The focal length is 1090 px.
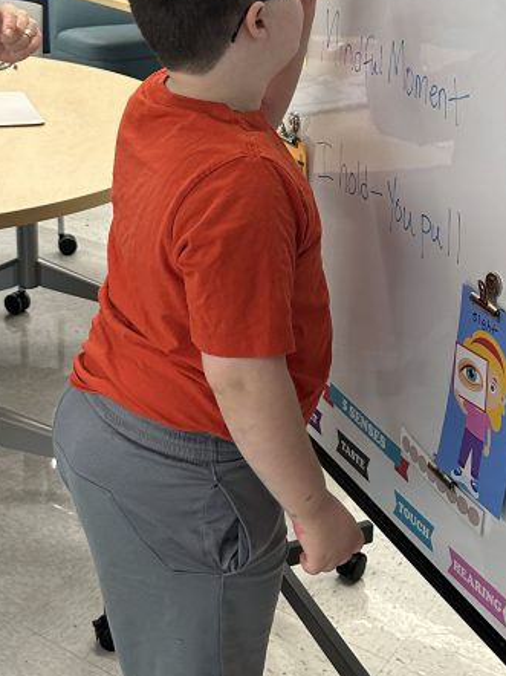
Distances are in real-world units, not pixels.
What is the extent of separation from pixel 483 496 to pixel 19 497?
156cm

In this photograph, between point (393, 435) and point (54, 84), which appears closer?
point (393, 435)

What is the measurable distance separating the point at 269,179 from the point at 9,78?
226cm

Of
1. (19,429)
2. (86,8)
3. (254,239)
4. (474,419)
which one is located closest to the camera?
(254,239)

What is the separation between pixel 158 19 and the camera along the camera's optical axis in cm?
115

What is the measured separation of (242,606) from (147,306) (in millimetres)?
368

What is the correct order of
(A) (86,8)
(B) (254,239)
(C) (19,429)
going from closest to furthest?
(B) (254,239) → (C) (19,429) → (A) (86,8)

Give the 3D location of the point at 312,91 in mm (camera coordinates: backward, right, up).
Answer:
(-1598, 89, 368)

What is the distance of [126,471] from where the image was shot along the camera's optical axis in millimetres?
1273

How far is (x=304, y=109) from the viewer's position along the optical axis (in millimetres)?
1627

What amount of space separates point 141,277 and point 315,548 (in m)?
0.35

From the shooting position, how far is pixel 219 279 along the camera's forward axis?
42.9 inches

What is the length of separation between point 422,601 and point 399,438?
0.91m

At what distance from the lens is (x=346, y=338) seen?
159 cm

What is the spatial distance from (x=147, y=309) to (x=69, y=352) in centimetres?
214

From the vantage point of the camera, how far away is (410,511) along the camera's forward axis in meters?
1.50

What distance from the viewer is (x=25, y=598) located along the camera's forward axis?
2.29m

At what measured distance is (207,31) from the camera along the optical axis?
1.13 metres

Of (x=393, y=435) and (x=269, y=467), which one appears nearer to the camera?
(x=269, y=467)

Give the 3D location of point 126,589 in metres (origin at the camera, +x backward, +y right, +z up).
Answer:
(-1.33, -0.15, -0.29)

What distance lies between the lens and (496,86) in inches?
45.2

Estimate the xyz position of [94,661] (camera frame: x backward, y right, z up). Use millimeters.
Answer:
(-2131, -293, -591)
